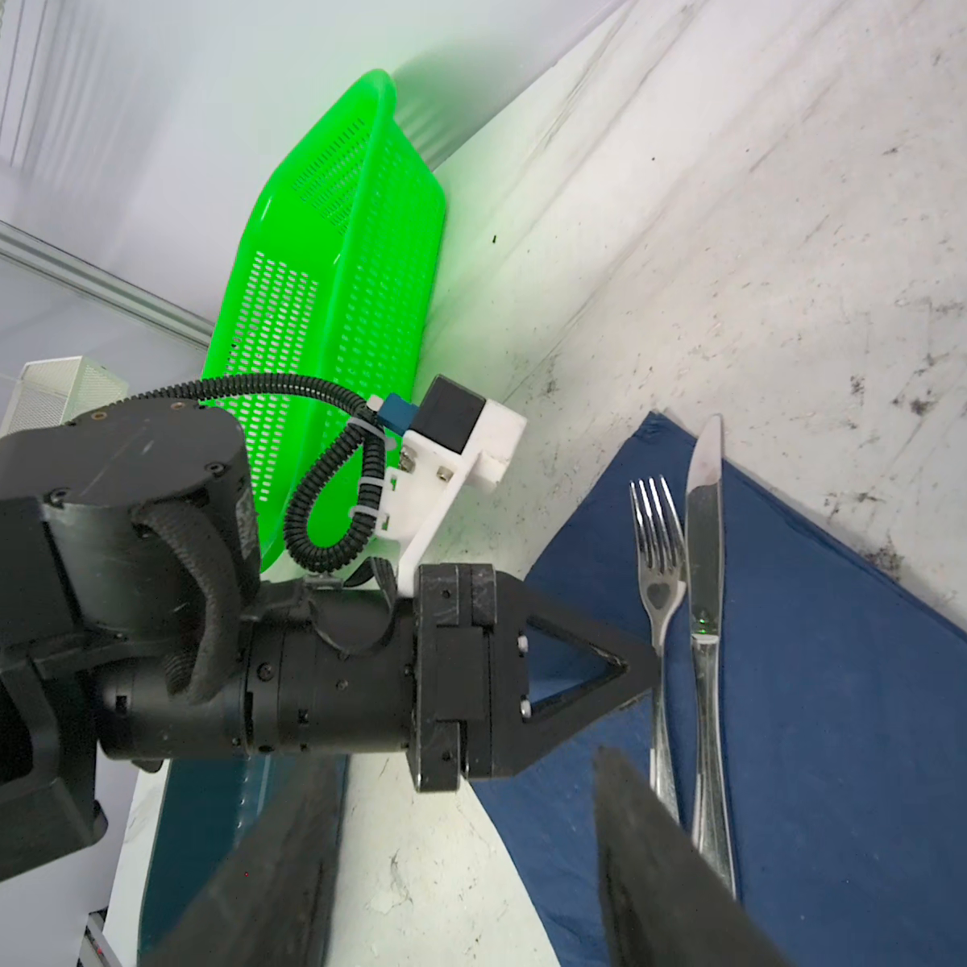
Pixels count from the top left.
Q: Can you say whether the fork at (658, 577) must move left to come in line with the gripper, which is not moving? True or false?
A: True.
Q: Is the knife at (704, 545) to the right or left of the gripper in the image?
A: Right.
